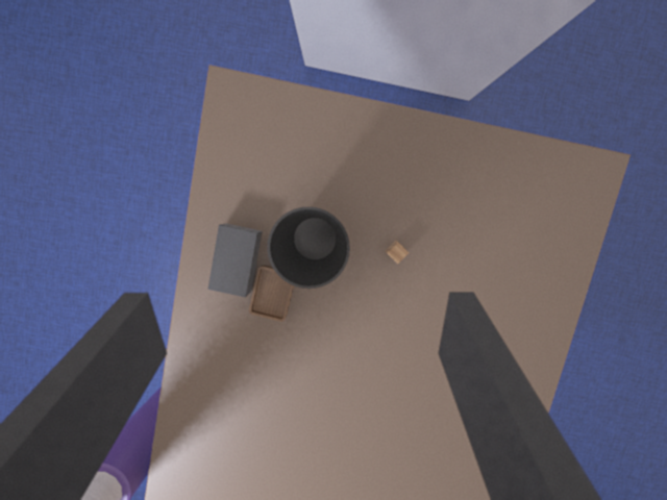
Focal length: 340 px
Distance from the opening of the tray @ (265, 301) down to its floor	0.9 cm
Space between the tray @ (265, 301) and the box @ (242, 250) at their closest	0.5 cm
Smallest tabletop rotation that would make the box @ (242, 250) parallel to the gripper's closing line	78 degrees
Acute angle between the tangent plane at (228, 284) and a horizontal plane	0 degrees
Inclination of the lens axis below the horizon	82 degrees
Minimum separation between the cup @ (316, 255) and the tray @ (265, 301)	2.4 cm
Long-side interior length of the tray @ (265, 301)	6.5 cm
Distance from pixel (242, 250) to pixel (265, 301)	8.6 cm
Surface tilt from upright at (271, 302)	90 degrees
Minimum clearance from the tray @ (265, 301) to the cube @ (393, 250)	13.1 cm
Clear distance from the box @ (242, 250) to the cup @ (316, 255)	3.9 cm
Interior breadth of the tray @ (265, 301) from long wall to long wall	4.7 cm
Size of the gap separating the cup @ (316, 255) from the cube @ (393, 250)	6.4 cm
